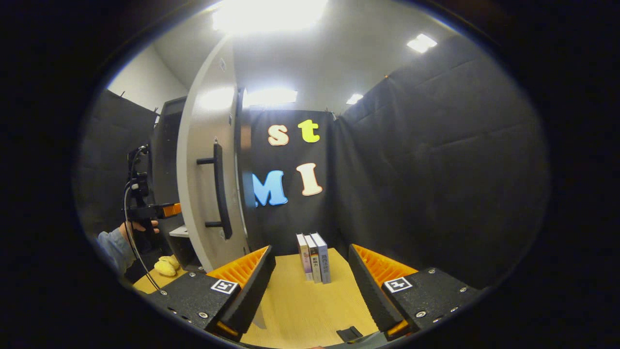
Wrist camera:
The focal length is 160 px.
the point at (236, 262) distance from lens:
4 inches
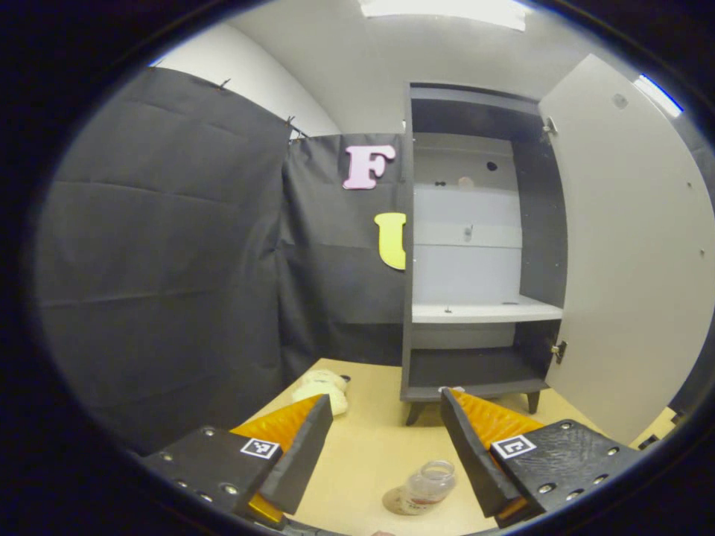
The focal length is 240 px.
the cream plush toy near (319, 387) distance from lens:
22 inches
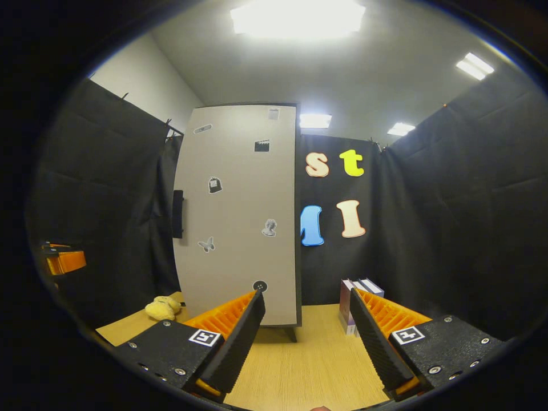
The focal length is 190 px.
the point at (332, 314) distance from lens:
24 inches
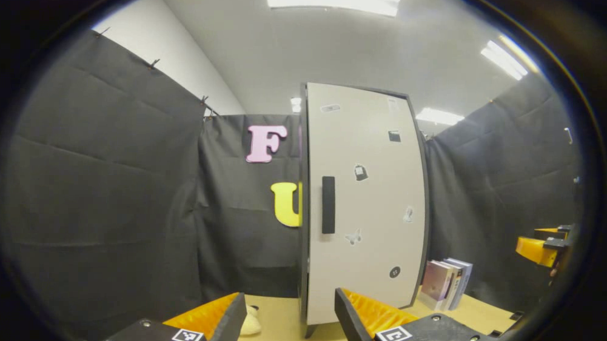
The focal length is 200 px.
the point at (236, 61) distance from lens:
80 inches
